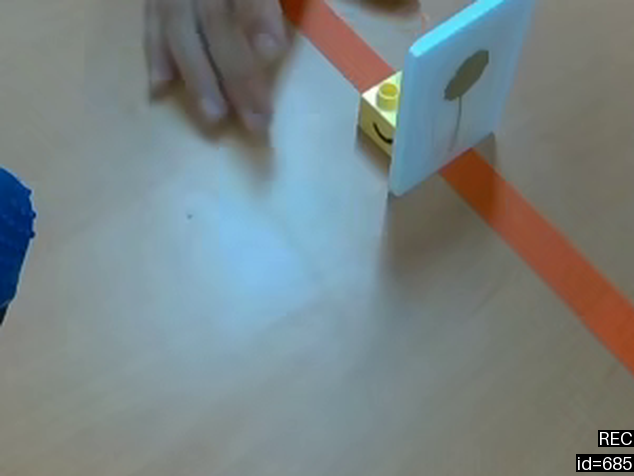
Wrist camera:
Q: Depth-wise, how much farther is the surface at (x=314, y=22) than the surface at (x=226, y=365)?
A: ~6.8 cm
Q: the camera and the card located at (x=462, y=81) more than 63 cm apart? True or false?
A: False
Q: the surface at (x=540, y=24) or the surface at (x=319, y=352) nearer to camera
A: The surface at (x=319, y=352)
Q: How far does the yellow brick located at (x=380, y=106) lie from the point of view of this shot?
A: ~31.7 cm
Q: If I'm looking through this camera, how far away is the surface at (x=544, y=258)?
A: ~30.9 cm
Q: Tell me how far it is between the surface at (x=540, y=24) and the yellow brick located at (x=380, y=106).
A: ~9.3 cm
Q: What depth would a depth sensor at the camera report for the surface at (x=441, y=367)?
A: ~28.9 cm
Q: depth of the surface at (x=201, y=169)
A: ~31.7 cm
